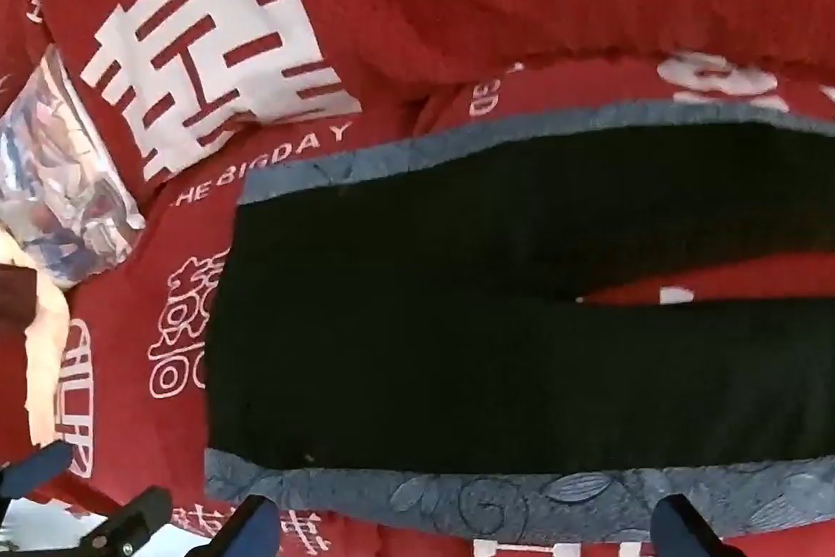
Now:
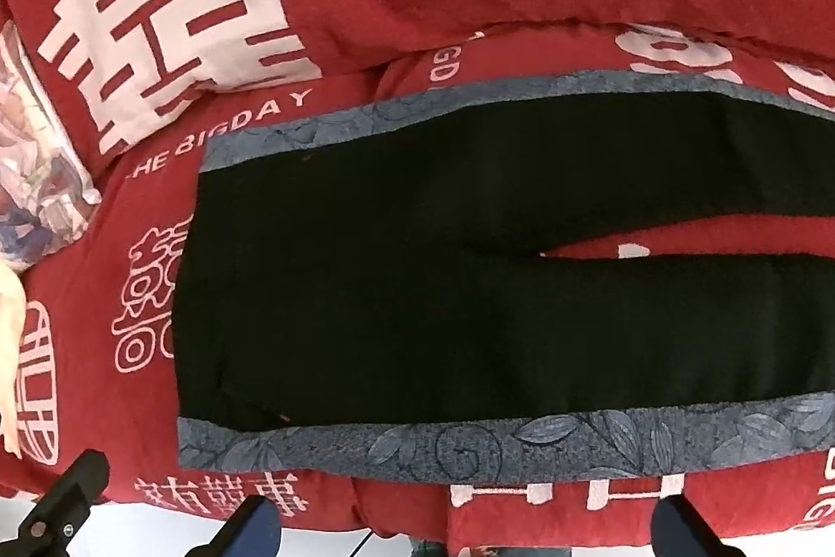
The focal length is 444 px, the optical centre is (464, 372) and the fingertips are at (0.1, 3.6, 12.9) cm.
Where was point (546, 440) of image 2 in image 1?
[576, 498]
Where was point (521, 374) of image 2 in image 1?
[552, 426]
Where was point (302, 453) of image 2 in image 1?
[324, 495]
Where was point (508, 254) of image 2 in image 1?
[543, 298]
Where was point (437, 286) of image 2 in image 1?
[468, 331]
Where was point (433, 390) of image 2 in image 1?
[459, 438]
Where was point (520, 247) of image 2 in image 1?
[556, 291]
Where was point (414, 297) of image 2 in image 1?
[444, 342]
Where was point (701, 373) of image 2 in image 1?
[743, 428]
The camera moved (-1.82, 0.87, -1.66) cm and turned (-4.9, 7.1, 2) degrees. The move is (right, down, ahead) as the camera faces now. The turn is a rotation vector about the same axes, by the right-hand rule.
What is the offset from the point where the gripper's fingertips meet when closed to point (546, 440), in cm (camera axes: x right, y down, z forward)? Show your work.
In image 1: (576, 498)
Lens distortion: too large to triangulate
Depth ≈ 31.6 cm
Right of the camera ≈ 6.0 cm
Down from the camera ≈ 4.9 cm
From the fingertips = (right, down, depth) - fingertips = (6.0, 4.9, 31.6) - (0.1, 3.6, 12.9) = (5.9, 1.3, 18.7) cm
If I closed now, would that point be between the fingertips? no
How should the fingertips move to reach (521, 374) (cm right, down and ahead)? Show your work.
In image 1: (552, 426)
Lens distortion: small
Corrected for the turn = (552, 426) rotated by (4.9, -7.1, -2) degrees = (497, 385)
Parallax in x = 497 - 521 = -24 px
Pixels from centre = 497 - 464 = 33 px
Depth = (focal length · move right - pixels from centre · move ahead) / parallax = (444 · (-1.82) - 33 · (-1.66)) / (-24) = (-808.08 - (-54.78)) / (-24) = -753.3 / (-24) = 31.4 cm
Right of the camera = (x - centre x) · depth / focal length = (521 - 464) · 31.4 / 444 = 4.0 cm
Down from the camera = (y - centre y) · depth / focal length = (374 - 372) · 31.4 / 444 = 0.1 cm
From the fingertips = (right, down, depth) - fingertips = (4.0, 0.1, 31.4) - (0.1, 3.6, 12.9) = (3.9, -3.5, 18.5) cm
If I closed now, would that point be between the fingertips? no
